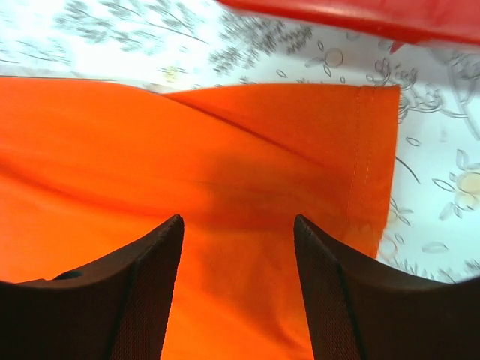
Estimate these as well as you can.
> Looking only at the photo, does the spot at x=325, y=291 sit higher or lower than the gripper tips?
lower
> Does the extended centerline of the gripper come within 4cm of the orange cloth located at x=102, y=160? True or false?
false
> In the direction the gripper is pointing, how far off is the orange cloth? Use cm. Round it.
5
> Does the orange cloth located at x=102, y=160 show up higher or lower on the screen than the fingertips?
higher
